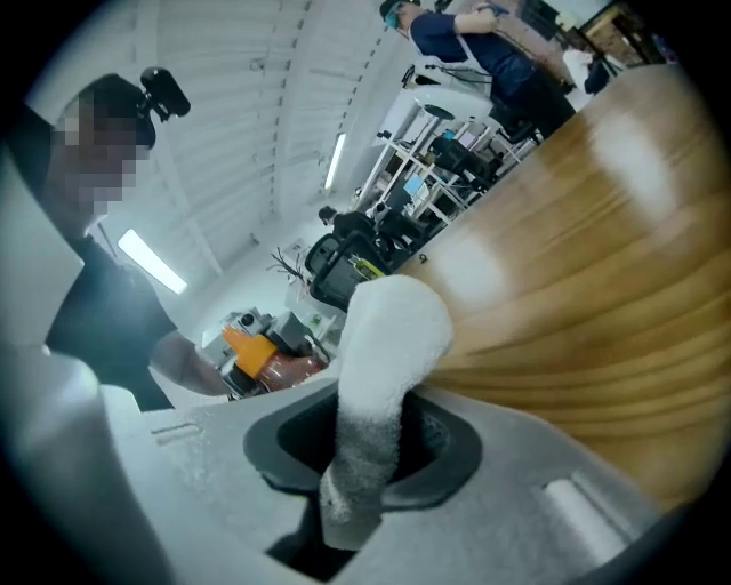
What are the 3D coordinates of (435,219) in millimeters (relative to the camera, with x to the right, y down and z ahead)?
(1206, -1309, 2772)

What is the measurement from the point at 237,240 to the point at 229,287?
0.858 metres

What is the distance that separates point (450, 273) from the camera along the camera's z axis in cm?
29.3

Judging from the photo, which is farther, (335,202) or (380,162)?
(335,202)

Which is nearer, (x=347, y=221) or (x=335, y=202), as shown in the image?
(x=347, y=221)

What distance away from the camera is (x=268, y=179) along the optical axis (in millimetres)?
2302

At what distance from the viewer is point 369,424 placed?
0.235 ft

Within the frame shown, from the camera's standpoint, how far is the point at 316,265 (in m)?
1.040

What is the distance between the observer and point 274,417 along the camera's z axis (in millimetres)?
65

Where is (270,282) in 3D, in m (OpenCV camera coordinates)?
(-1.657, -0.207, 2.747)

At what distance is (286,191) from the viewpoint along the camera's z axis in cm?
280.5

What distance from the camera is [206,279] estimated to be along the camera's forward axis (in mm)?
2342

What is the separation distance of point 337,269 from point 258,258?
2594 mm

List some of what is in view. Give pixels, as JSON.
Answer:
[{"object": "bottle", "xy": [264, 361]}]

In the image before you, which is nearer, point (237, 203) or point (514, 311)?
point (514, 311)

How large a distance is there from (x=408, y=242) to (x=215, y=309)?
10.569ft

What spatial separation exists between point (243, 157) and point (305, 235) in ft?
5.866

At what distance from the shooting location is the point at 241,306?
2.439 metres
